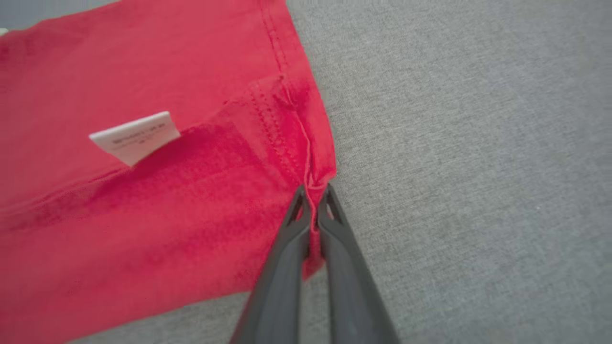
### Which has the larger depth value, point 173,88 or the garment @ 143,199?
Point 173,88

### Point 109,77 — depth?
14.7 centimetres

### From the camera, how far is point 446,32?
15.0 centimetres

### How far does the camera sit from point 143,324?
10.4 centimetres

